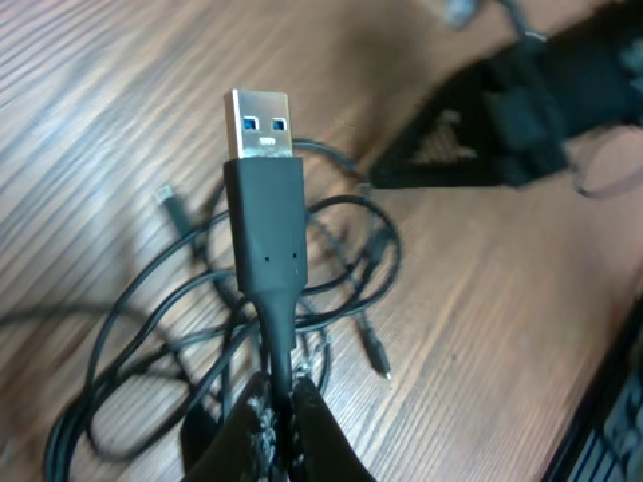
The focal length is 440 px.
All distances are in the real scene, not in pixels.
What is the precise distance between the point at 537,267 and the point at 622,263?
0.14 m

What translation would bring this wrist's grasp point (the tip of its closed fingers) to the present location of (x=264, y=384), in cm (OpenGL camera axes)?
(-0.3, 0.6, 1.1)

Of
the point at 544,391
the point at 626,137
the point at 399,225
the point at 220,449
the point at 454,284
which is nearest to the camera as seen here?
the point at 220,449

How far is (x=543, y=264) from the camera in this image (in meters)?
0.41

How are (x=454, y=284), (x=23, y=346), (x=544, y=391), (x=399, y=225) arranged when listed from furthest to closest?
(x=544, y=391), (x=454, y=284), (x=399, y=225), (x=23, y=346)

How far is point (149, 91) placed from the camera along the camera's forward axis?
23.2cm

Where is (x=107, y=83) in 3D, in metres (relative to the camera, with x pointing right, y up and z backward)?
(-0.113, 0.083, -0.221)

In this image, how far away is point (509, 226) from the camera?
0.39 metres

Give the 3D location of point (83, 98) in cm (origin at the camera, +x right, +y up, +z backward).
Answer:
(-12.3, 7.4, -21.5)

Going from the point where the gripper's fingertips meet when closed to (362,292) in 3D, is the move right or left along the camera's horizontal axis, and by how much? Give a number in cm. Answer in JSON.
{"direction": "right", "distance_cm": 3.6}

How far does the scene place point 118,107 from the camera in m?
0.22

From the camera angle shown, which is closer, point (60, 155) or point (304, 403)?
point (304, 403)

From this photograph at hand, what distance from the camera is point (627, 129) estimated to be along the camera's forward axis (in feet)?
1.59

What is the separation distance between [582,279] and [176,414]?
1.303 feet

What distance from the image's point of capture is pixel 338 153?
0.29 metres

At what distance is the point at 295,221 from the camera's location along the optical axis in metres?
0.10

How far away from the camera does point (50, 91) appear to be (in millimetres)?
207

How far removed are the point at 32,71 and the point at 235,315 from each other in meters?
0.17

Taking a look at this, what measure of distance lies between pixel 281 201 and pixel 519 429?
1.281ft

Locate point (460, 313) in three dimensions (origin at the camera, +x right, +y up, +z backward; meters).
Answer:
(0.110, -0.058, -0.356)

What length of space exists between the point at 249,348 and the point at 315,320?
1.84 inches

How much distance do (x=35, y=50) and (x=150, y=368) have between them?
0.573 ft

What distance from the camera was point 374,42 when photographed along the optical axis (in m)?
0.31

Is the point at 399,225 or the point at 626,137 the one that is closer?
the point at 399,225

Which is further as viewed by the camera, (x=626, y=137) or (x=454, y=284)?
(x=626, y=137)

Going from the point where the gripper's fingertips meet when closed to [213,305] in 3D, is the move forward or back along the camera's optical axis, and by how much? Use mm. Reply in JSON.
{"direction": "forward", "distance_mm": 156}

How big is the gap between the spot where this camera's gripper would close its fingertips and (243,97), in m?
0.07
